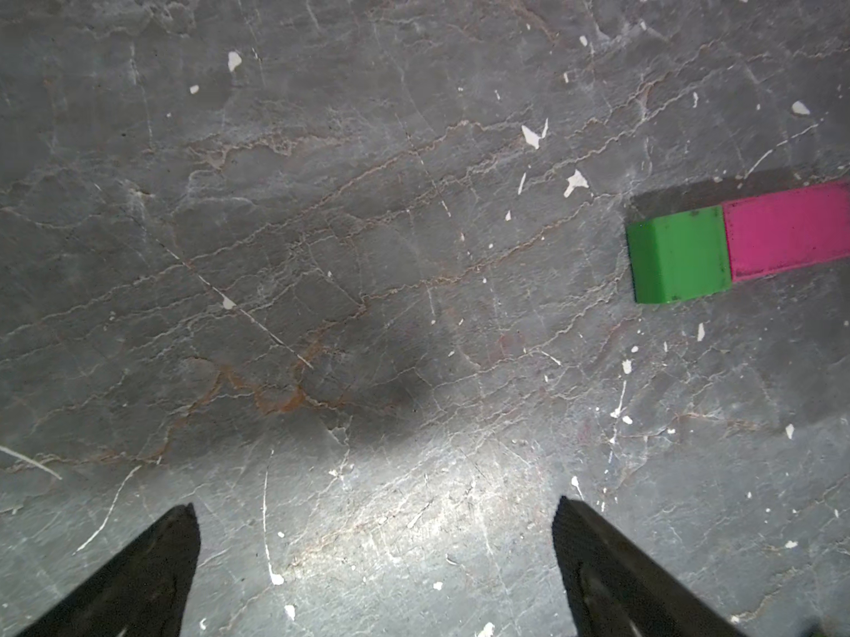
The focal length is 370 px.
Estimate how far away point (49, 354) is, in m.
0.12
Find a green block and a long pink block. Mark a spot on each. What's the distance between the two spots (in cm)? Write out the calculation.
Green block: at (680, 260), depth ~ 13.8 cm
Long pink block: at (787, 230), depth ~ 14.4 cm
Gap in the image plane ~ 4.8 cm
Depth gap = 14.4 - 13.8 = 0.6 cm
Straight-line distance = sqrt(gap in the image plane**2 + depth gap**2) = sqrt(4.8**2 + 0.6**2) = 4.8 cm
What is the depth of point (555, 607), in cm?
15.0
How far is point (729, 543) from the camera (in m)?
0.16
